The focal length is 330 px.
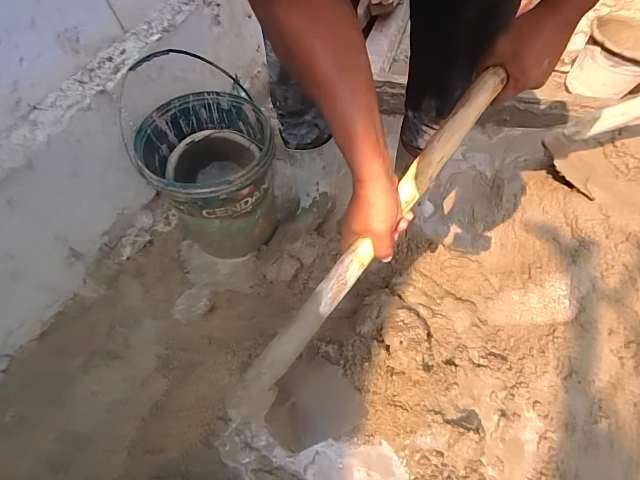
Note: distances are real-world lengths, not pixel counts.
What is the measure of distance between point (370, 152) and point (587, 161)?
0.981 m

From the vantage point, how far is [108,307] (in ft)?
2.857

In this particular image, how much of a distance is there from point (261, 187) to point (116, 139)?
362mm

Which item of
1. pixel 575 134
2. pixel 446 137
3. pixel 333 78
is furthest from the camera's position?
pixel 575 134

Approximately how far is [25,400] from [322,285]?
0.782m

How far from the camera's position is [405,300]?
2.580ft

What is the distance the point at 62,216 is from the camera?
734 mm

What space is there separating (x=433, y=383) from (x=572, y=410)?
0.338 m

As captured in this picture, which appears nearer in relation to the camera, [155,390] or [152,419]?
[152,419]

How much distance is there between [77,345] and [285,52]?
0.868 m

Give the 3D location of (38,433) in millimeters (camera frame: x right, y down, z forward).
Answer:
(-644, 441, 750)

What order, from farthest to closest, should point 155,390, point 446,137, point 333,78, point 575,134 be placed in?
point 575,134
point 155,390
point 446,137
point 333,78

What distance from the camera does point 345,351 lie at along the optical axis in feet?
2.300

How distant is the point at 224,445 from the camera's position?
69.8 cm

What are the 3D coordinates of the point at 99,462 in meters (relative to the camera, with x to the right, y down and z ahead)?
(-0.420, 0.423, 0.625)

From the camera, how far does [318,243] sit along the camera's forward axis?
0.918 meters

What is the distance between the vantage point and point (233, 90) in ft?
3.758

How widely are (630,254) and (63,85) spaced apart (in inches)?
50.83

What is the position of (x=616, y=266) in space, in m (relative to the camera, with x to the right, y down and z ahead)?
(0.689, 0.062, 0.763)

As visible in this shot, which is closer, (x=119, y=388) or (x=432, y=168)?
(x=432, y=168)

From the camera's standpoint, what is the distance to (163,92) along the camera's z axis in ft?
2.887

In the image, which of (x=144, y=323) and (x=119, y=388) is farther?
(x=144, y=323)

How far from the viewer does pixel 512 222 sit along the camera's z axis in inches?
36.97
